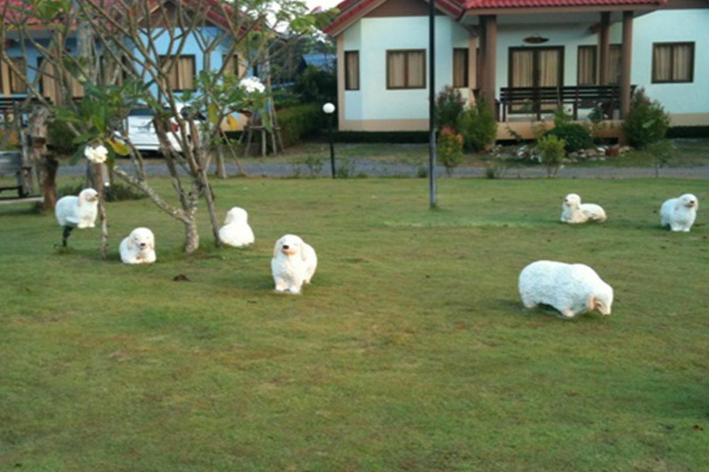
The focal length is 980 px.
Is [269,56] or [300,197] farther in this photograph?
[269,56]

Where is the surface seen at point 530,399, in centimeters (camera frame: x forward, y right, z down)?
(526, 94, 88)

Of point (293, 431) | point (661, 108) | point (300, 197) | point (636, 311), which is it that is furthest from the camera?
point (661, 108)

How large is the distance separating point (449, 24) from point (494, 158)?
6907 millimetres

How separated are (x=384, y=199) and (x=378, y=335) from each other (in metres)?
9.10

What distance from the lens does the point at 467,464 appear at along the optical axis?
4.37m

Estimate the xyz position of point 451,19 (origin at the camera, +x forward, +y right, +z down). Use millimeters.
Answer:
(30186, 2985, -6663)

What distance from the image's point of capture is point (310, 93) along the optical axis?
3589 centimetres

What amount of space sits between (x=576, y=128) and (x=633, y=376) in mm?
20240

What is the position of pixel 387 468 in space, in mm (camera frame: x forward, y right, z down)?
(4344, 146, 1034)

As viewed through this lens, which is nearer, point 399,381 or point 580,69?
point 399,381

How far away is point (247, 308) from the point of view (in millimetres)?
7447

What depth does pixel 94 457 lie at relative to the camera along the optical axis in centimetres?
448

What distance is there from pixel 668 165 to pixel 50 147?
1525 centimetres

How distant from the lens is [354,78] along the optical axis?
1211 inches

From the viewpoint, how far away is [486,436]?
4.71m

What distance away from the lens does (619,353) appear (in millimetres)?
6236

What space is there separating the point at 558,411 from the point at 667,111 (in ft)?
90.9

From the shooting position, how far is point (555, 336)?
21.7 feet

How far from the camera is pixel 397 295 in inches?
317

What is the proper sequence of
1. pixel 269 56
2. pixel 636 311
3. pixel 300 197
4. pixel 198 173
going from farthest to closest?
pixel 269 56
pixel 300 197
pixel 198 173
pixel 636 311

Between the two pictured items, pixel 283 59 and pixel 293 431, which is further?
pixel 283 59

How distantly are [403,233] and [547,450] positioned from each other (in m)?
7.27
